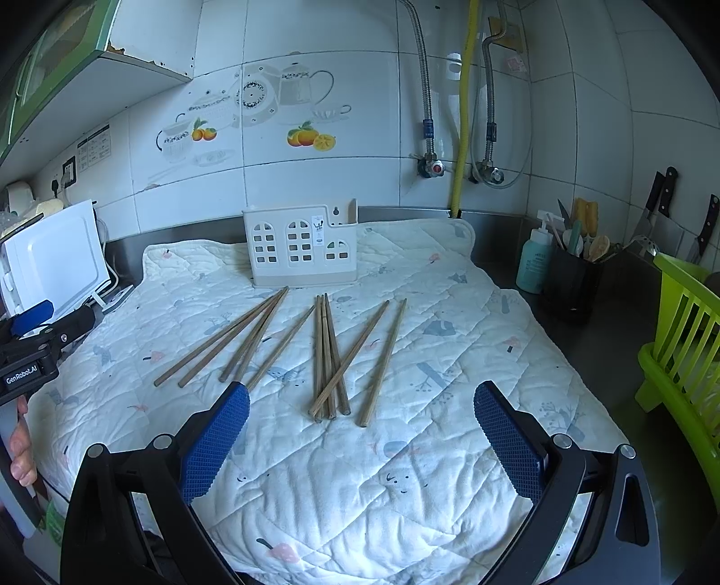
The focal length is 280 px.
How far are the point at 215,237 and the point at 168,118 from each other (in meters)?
0.334

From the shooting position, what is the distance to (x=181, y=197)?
1.697 feet

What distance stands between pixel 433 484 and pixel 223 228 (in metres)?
0.596

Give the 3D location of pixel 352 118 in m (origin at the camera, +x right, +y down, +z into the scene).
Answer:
(-0.013, -0.381, 0.469)

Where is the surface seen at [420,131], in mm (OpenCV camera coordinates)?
(129, -364, 485)

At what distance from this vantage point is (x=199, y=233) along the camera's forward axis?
0.542 m

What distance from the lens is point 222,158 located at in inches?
19.19

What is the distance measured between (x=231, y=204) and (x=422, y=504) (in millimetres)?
626

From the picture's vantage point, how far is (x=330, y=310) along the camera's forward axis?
39.9 cm

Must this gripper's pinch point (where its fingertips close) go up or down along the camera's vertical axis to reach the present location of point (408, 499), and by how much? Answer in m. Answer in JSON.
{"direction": "down", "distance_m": 0.105}

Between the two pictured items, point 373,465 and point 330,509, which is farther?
point 373,465

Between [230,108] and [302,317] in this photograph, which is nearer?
[302,317]

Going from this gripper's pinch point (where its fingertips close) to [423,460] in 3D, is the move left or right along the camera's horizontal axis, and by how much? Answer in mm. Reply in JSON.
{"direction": "right", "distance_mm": 51}

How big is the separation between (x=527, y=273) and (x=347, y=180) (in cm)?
40.9

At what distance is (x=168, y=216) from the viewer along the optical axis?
1.757ft

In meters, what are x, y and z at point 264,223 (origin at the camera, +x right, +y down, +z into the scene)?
(-0.156, -0.136, 0.425)

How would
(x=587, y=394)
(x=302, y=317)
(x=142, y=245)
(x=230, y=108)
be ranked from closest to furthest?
(x=587, y=394), (x=302, y=317), (x=230, y=108), (x=142, y=245)

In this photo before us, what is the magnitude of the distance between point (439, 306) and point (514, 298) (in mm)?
131

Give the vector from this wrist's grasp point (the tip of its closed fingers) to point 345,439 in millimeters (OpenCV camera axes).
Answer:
(-13, 77, 87)

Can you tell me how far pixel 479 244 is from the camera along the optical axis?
0.585m

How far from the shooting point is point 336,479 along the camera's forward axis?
0.182m

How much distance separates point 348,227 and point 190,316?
302mm

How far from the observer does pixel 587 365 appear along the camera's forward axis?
10.96 inches

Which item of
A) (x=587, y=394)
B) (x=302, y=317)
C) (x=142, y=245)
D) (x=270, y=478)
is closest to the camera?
(x=270, y=478)

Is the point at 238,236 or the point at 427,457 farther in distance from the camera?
the point at 238,236

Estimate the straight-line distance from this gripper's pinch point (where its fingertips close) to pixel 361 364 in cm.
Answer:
17.6

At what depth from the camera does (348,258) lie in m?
0.472
